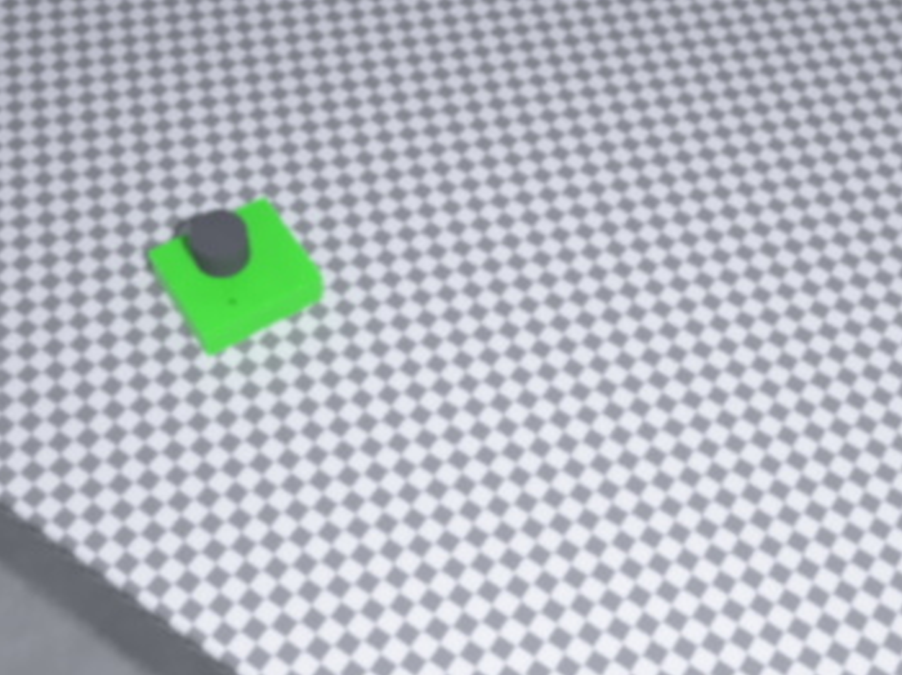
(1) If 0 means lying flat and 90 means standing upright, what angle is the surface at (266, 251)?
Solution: 0°
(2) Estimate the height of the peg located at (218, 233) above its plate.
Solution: 0.018 m
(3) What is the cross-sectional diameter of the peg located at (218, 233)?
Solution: 0.030 m
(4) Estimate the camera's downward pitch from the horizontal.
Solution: 58°
